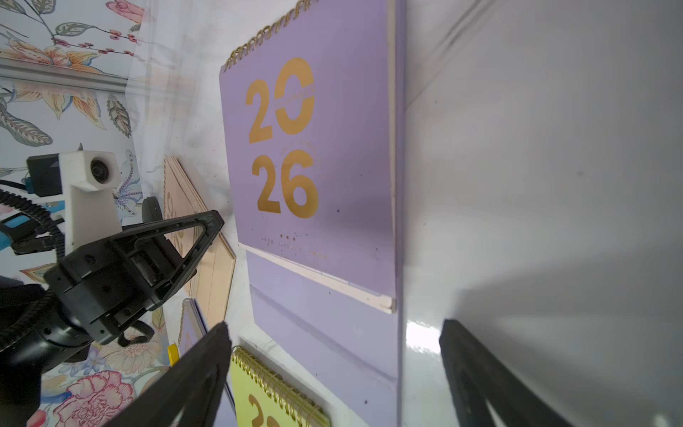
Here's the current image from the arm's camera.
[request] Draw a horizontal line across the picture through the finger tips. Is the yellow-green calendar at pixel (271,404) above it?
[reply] No.
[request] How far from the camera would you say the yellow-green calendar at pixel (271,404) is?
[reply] 200 mm.
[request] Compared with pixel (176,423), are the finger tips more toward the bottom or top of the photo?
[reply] Top.
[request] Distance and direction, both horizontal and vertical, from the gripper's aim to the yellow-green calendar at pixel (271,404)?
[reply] Left by 53 mm / down by 140 mm.
